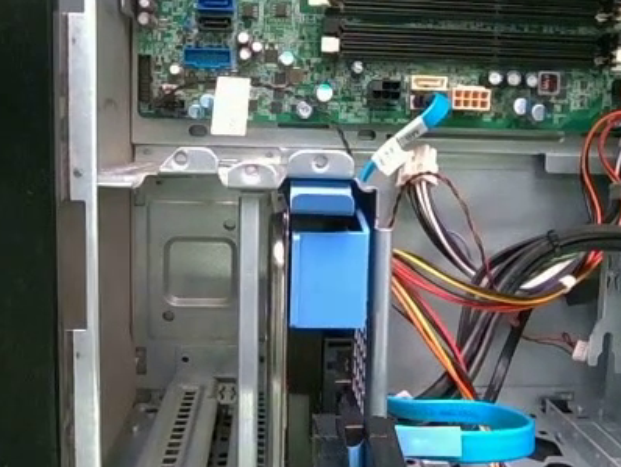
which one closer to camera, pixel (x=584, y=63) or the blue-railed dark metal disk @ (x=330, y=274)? The blue-railed dark metal disk @ (x=330, y=274) is in front.
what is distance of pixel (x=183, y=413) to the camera 11 inches or so.
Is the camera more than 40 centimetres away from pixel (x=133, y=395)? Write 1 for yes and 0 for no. 0
